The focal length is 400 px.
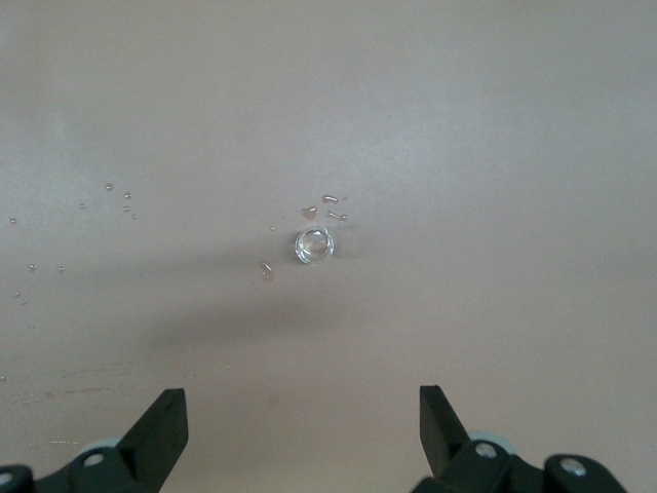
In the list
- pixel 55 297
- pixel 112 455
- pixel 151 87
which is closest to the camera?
pixel 112 455

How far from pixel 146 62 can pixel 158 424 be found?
56.3 centimetres

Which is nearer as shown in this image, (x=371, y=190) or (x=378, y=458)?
(x=371, y=190)

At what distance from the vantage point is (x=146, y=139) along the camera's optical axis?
1.842 ft

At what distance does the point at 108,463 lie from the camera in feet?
0.335

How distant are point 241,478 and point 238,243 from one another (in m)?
0.378

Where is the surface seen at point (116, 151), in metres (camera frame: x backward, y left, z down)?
(-0.563, 0.306, -0.138)

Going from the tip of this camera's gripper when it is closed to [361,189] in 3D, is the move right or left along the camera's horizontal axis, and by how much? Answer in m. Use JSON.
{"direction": "right", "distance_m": 0.055}

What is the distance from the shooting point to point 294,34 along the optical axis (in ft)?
1.789

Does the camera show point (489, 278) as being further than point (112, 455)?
Yes

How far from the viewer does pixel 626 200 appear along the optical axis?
579mm

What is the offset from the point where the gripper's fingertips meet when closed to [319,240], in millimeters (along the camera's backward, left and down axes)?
(-419, 6, -70)

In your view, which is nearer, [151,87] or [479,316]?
[151,87]

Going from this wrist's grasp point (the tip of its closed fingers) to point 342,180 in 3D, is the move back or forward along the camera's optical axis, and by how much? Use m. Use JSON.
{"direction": "forward", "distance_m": 0.408}

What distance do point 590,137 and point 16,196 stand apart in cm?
83.3

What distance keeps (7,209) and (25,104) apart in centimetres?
15.2

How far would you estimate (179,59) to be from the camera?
1.797 feet

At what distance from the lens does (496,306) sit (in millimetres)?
599

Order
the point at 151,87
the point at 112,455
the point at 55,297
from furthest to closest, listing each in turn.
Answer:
the point at 55,297, the point at 151,87, the point at 112,455

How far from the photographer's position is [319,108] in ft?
1.833

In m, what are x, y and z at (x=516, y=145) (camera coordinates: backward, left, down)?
(-0.568, -0.267, -0.148)

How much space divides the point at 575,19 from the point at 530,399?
56.1cm

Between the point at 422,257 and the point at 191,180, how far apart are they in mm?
354

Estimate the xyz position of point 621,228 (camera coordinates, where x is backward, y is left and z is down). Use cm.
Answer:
(-58.5, -43.2, -2.9)

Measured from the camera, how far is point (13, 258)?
58.1 cm

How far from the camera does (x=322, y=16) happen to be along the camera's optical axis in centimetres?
54.3

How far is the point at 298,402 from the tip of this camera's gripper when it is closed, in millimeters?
488
